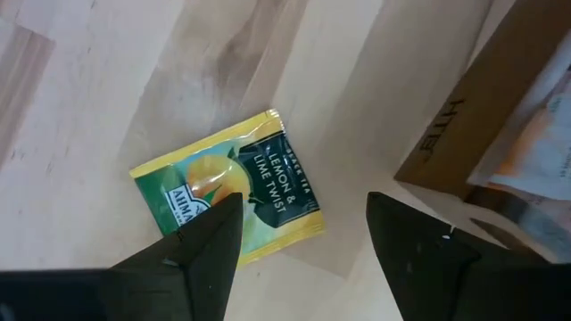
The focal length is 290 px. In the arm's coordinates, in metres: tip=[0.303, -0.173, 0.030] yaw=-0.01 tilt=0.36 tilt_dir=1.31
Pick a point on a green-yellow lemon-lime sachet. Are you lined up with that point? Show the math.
Green-yellow lemon-lime sachet: at (243, 160)
Where the gripper would land: (298, 196)
Gap right in the image ≈ -0.027 m
Gap up in the image ≈ 0.018 m
Image right, in the arm's axes = (cos(yaw), sin(yaw)) = (cos(-0.01), sin(-0.01)) = (1.000, -0.010)
Image up, in the arm's axes = (-sin(yaw), cos(yaw)) = (0.010, 1.000)
Move = gap right * image right + gap up * image up = -0.027 * (1.000, -0.010) + 0.018 * (0.010, 1.000) = (-0.027, 0.018) m
Target = tip + move = (0.303, -0.173) + (-0.027, 0.018) = (0.276, -0.155) m
Distance to move = sqrt((-0.027)^2 + 0.018^2) = 0.032 m
Lined up (within 0.02 m)? 0.032 >= 0.02, so no
